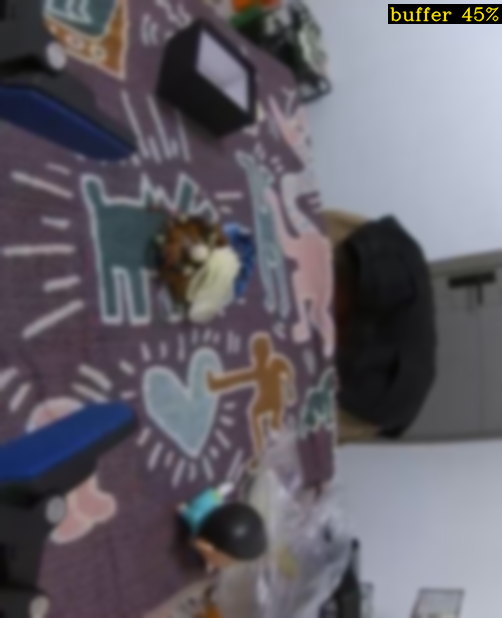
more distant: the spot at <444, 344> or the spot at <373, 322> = The spot at <444, 344>
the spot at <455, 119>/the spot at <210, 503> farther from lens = The spot at <455, 119>
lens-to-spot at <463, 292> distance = 5.1 ft
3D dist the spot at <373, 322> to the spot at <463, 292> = 3.4 ft
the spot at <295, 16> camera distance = 5.4 ft
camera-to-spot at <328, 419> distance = 2.0 ft
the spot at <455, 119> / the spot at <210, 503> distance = 6.3 ft
